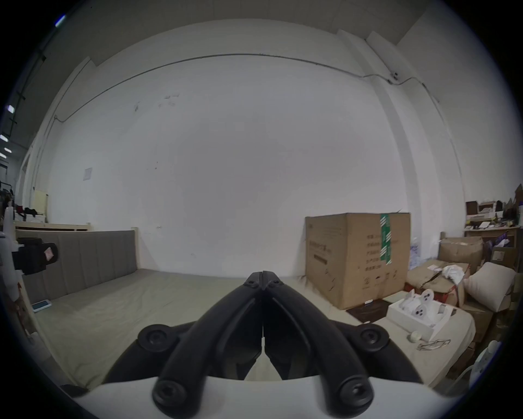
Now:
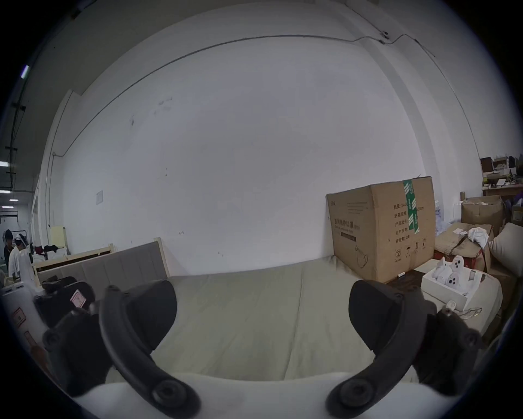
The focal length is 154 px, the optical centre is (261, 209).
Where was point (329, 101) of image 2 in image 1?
[326, 128]
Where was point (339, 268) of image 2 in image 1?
[307, 288]
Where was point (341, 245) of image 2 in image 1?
[312, 267]
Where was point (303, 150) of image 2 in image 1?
[291, 171]
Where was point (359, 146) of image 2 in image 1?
[346, 175]
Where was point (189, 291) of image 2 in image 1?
[156, 286]
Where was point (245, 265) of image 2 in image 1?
[216, 271]
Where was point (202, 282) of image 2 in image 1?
[170, 280]
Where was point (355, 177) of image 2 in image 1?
[336, 205]
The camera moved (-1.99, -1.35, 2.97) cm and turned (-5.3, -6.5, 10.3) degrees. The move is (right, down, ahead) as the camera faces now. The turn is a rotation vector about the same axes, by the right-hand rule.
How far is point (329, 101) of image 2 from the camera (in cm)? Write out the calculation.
Match in image 1: (326, 128)
Lens distortion: too large to triangulate
Depth by eye: about 116.1 cm
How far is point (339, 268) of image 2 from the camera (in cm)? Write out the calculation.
Match in image 1: (307, 288)
Lens distortion: too large to triangulate
Depth by eye: about 88.9 cm
